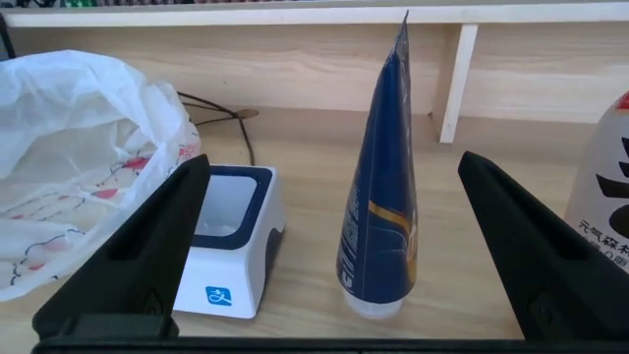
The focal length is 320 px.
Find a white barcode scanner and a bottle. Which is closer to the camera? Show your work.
White barcode scanner: pixel (241, 222), depth: about 24.5 cm
Bottle: pixel (376, 259), depth: about 18.5 cm
Compare the depths: 18.5 < 24.5
Closer to the camera: bottle
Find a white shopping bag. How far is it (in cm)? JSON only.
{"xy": [99, 136], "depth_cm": 48.5}
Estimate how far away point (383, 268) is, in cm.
18.9
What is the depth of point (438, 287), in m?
0.255
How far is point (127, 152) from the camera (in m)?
0.470
